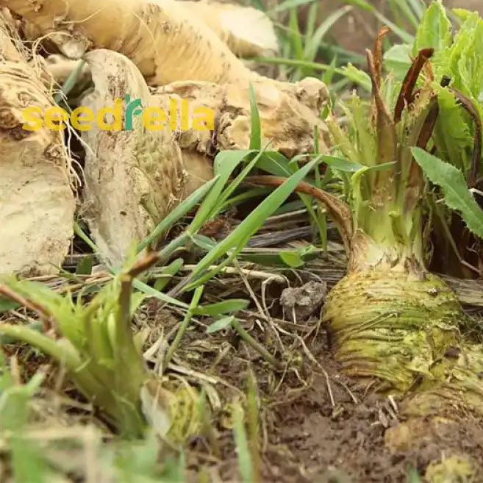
From where the picture was taken, the green leaf at (x=461, y=199) is about 573 millimetres away.
The distance from the camera to the green stalk base at (x=392, y=324) is 554 millimetres.
The z-distance from the camera to the harvested root at (x=125, y=158) is 604 millimetres.
Measured from the camera, point (x=116, y=334) is 491 millimetres away.
From the viewpoint of this photo, point (x=140, y=126) is 611 millimetres away.
